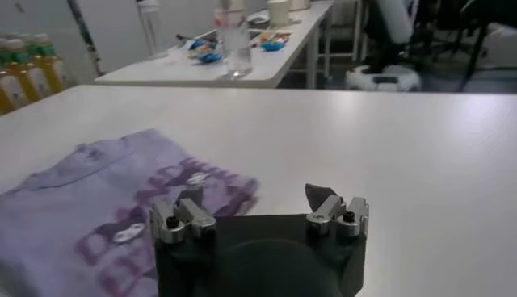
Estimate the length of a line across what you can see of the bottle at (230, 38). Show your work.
Real size ≈ 7.2 cm
Edges: (219, 40), (248, 35)
Size in pixels = √((248 - 219)² + (40 - 35)²) = 29 px
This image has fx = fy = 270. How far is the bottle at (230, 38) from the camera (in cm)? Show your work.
Depth = focal length · real size / size in pixels = 270 · 7.2 / 29 = 67.0 cm
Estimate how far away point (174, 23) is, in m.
1.816
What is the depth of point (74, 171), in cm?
35.2
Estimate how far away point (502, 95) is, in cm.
44.4
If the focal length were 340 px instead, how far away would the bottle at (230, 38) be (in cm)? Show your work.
Depth = focal length · real size / size in pixels = 340 · 7.2 / 29 = 84.4 cm
